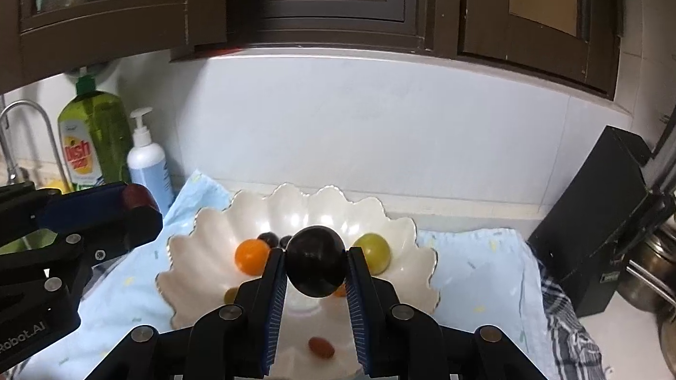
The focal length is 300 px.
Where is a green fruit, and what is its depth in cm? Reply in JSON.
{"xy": [376, 249], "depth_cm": 32.2}
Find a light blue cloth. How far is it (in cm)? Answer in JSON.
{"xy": [486, 276], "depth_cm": 32.4}
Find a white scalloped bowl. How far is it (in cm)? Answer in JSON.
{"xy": [202, 271], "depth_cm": 31.2}
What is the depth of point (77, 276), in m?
0.07
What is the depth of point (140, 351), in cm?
5.7
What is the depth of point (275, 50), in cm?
37.1
